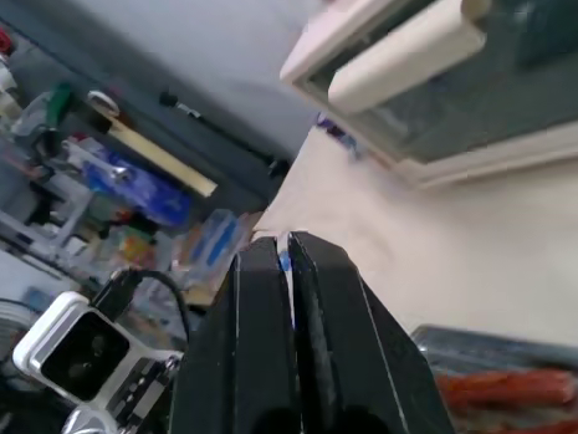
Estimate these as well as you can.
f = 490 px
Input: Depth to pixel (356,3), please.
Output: 320 mm
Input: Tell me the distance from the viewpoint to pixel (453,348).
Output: 357 mm
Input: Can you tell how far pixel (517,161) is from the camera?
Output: 372 mm
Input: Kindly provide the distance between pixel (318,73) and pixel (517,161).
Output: 167 mm
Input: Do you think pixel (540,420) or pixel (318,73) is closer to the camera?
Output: pixel (540,420)
